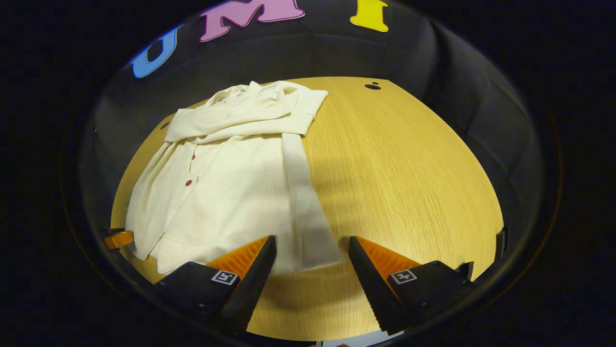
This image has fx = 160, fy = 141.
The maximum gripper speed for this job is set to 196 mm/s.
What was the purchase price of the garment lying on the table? The purchase price of the garment cannot be determined from the photo.
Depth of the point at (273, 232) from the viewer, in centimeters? around 16 cm
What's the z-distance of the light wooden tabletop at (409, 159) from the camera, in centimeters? around 21 cm
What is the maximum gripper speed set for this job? The maximum gripper speed is set to 196 mm/s.
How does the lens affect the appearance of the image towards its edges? The wide-angle lens curves the scene, and the image darkens to black at the edges.
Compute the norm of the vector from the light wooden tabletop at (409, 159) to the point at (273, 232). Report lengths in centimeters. around 24 cm
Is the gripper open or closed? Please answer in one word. Open
